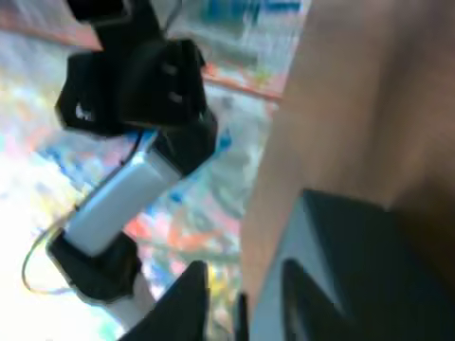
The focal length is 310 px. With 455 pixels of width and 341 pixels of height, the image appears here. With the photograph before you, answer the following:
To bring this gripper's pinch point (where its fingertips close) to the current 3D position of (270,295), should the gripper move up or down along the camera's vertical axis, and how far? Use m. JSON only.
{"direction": "down", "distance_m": 0.075}

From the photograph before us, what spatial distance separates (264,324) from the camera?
0.27 metres

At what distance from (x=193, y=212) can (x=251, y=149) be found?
367 millimetres

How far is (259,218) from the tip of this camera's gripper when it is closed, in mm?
720

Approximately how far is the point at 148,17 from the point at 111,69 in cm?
5.0

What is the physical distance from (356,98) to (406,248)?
229 mm

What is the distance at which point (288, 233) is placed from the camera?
25.8 centimetres

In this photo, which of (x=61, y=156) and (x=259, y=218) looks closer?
(x=259, y=218)

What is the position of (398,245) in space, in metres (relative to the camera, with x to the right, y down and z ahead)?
(0.124, 0.054, 0.216)

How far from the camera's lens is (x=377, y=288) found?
170 mm

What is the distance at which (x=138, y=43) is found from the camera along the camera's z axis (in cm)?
23.5

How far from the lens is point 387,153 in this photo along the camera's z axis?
0.955 feet

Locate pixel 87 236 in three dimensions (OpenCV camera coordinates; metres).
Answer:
(-0.177, 0.083, 0.396)

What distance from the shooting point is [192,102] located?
9.69 inches

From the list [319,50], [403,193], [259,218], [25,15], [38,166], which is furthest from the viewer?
[38,166]

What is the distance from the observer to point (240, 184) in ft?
4.15

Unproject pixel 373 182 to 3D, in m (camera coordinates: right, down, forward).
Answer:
(0.147, 0.012, 0.302)

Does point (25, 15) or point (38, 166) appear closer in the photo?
point (25, 15)

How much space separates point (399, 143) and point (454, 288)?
0.446ft

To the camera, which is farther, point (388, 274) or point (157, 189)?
point (157, 189)

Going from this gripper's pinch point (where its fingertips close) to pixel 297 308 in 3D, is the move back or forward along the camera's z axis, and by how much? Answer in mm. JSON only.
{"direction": "back", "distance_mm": 30}

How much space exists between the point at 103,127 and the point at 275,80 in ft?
3.20

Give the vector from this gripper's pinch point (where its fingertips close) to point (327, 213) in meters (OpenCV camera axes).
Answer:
(0.071, -0.002, 0.132)

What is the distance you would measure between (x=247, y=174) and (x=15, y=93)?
3.195 ft

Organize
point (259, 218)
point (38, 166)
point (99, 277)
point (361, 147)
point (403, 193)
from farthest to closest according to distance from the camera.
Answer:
point (38, 166), point (259, 218), point (99, 277), point (361, 147), point (403, 193)

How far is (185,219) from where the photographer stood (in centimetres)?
132.4

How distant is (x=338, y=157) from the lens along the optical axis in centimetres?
40.2
